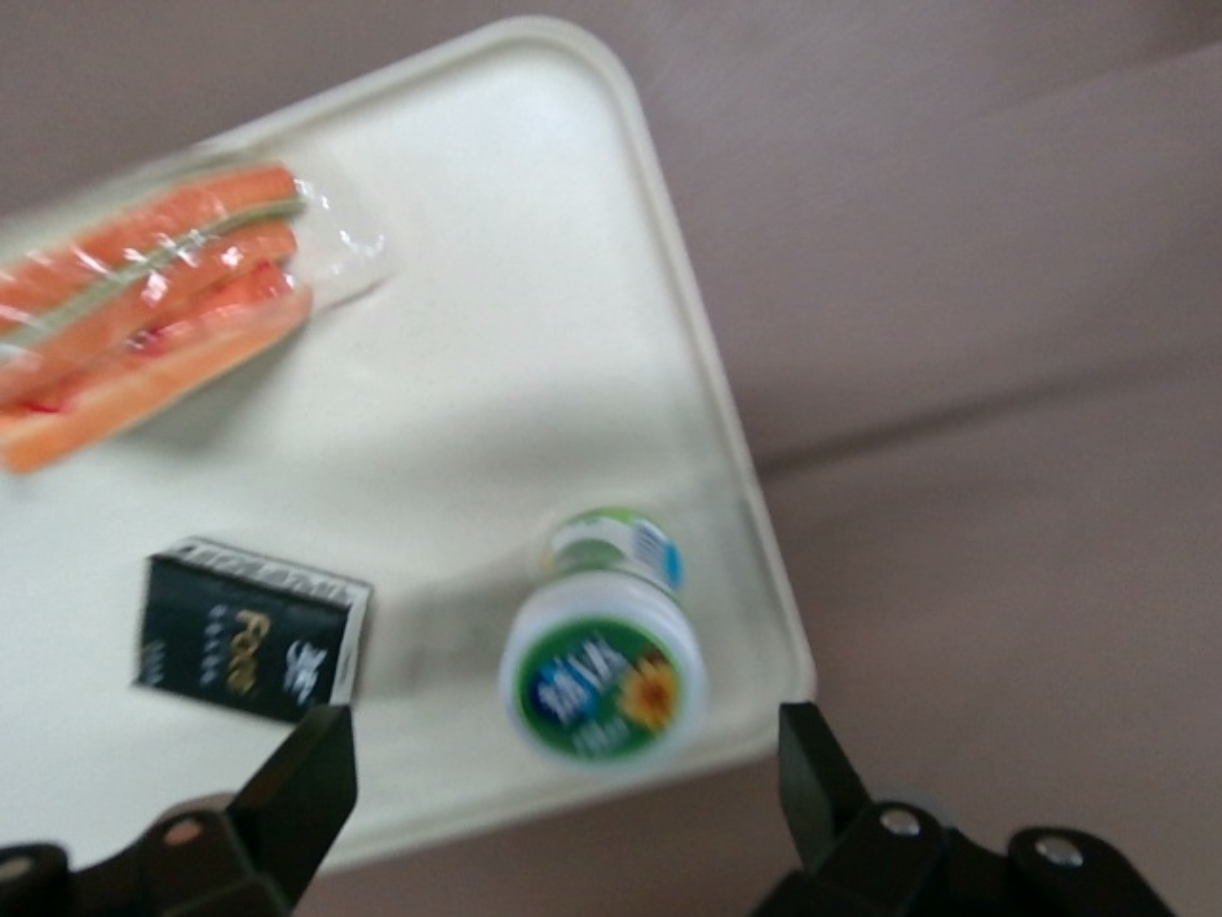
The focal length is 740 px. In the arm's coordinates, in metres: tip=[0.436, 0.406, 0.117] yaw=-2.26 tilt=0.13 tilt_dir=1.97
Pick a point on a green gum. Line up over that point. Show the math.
Green gum: pixel (602, 667)
Where the gripper would land: (591, 630)
Offset right in the image ~ 0.003 m
Offset up in the image ~ -0.010 m
Image right, in the arm's axes = (cos(yaw), sin(yaw)) = (cos(-2.26), sin(-2.26)) = (-0.636, -0.772)
Image up, in the arm's axes = (-sin(yaw), cos(yaw)) = (0.772, -0.636)
Move = offset right * image right + offset up * image up = 0.003 * (-0.636, -0.772) + (-0.010) * (0.772, -0.636) = (-0.010, 0.004) m
New position = tip + move = (0.436, 0.406) + (-0.010, 0.004) = (0.426, 0.410) m
Distance to move = sqrt((-0.010)**2 + 0.004**2) = 0.011 m
Lined up before the move (within 0.02 m)? 0.011 < 0.02, so yes
